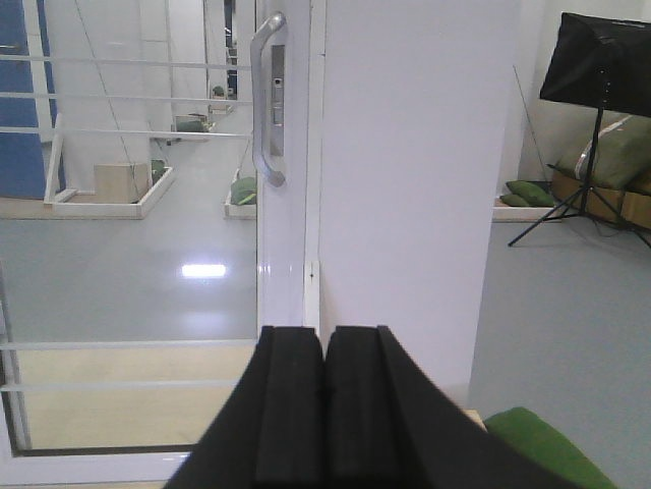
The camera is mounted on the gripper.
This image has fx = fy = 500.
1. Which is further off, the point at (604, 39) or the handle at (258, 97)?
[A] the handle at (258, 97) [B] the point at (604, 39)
B
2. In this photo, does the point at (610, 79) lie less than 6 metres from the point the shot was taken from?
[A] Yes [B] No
A
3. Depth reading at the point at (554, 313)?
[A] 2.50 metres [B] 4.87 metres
A
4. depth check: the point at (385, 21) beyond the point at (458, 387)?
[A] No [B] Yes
A
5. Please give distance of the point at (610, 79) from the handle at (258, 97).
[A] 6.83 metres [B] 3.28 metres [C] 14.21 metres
B
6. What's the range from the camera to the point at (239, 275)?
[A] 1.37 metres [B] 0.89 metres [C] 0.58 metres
A
